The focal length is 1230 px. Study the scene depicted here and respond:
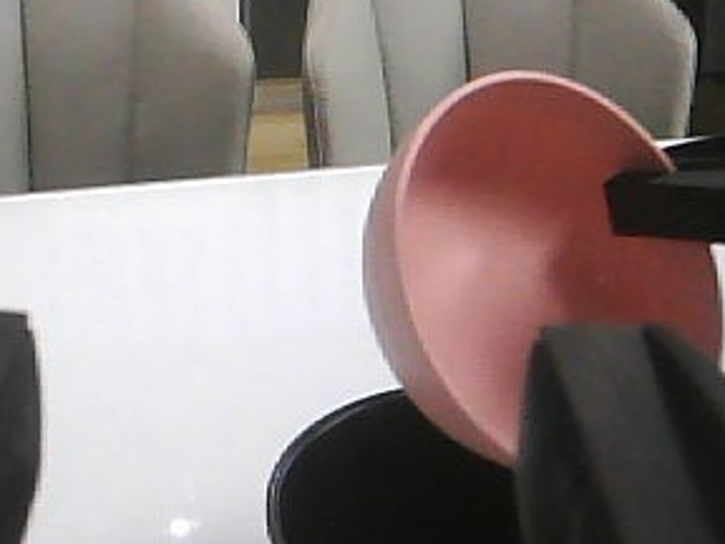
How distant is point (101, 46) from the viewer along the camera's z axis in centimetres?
135.3

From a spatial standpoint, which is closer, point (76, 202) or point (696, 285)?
point (696, 285)

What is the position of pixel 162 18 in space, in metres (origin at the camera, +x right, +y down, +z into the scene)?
(-0.221, -0.278, 1.334)

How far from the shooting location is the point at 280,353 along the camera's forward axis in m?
0.734

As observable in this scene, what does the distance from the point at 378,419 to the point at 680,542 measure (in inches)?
16.88

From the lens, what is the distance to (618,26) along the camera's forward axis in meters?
1.423

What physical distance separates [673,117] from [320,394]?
84.4 centimetres

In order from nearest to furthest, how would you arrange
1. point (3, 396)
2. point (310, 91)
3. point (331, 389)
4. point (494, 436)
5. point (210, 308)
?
point (3, 396), point (494, 436), point (331, 389), point (210, 308), point (310, 91)

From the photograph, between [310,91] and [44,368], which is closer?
[44,368]

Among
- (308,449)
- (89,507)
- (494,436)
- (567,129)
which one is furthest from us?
(89,507)

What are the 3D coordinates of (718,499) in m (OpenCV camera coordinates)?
(0.025, 0.016, 0.093)

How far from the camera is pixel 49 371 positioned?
2.317 ft

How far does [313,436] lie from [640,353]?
1.259 feet

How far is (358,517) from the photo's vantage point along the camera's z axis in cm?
52.8

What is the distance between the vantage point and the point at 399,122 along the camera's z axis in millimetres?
1427

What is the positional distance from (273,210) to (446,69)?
57.8cm

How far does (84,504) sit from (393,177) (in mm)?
277

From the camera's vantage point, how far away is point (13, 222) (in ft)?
2.944

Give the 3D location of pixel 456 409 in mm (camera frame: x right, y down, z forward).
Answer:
(27, 39, 373)

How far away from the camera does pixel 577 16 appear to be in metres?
1.443

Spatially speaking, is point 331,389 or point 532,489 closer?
point 532,489

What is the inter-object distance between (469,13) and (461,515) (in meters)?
1.003

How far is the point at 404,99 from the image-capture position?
142.6cm
